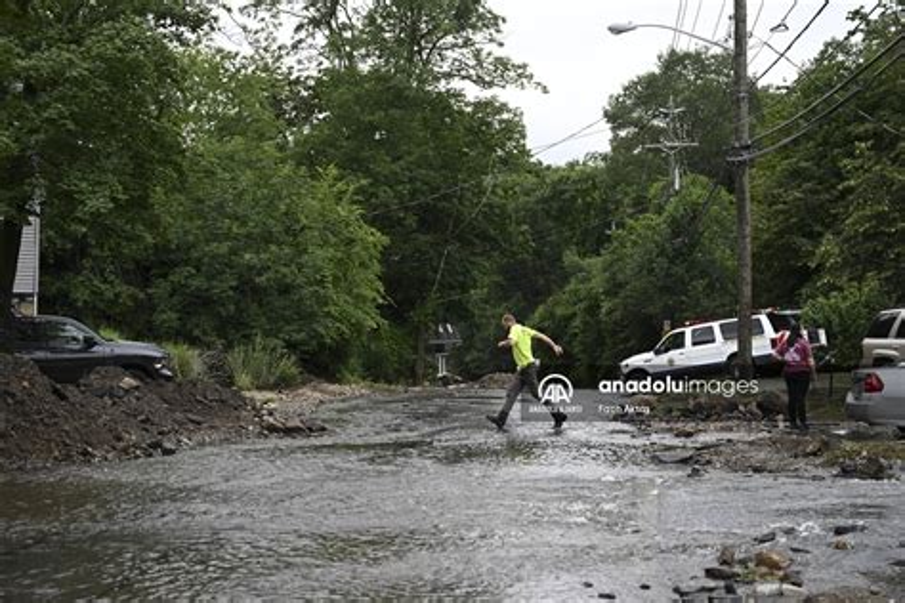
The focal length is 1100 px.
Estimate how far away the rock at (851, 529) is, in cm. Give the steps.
Edges: (832, 531), (867, 526)
True span ≈ 27.7 cm
Span in the image = sqrt((867 - 832)^2 + (531 - 526)^2) = 35 px
Distance from the camera = focal length * true span / span in the image = 1100 * 27.7 / 35 = 870.6 cm
